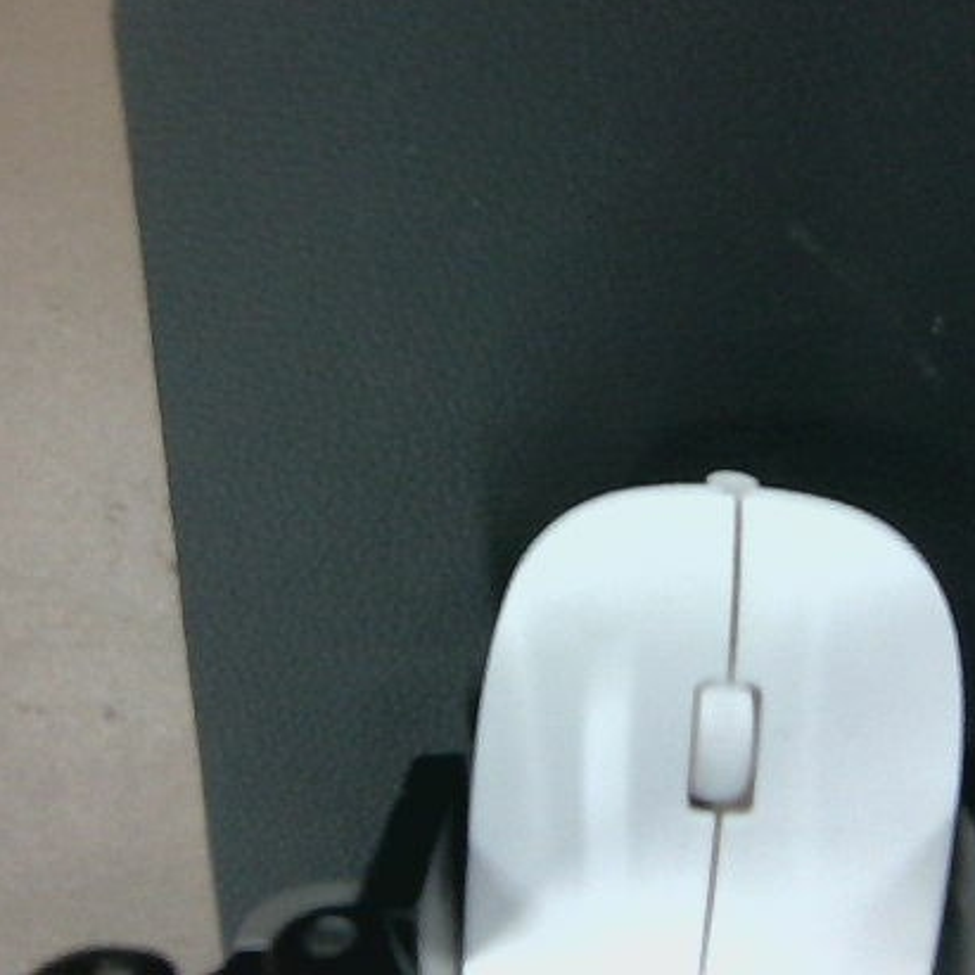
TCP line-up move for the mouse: right by 0 cm, up by 2 cm
